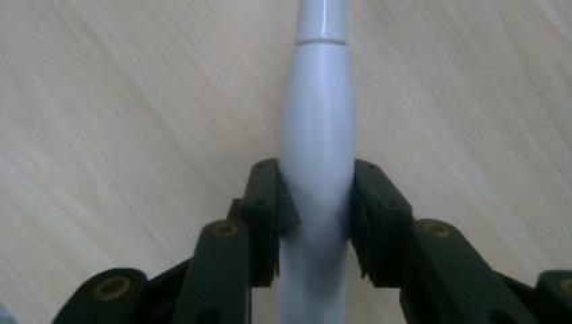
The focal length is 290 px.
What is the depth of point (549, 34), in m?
0.126
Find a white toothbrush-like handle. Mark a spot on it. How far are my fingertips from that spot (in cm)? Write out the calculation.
Where the fingertips would meet: at (308, 179), depth ≈ 11.2 cm
White toothbrush-like handle: at (317, 162), depth ≈ 8.3 cm
Ahead = object depth − fingertip depth = 8.3 − 11.2 = -2.9 cm
Right of the fingertips ≈ 0.0 cm
Down from the fingertips ≈ -0.6 cm
Distance = √(ahead² + right² + down²) = √((-2.9)² + 0.0² + (-0.6)²) = 3.0 cm
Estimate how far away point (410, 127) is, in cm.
12.9
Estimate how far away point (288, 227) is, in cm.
8.5
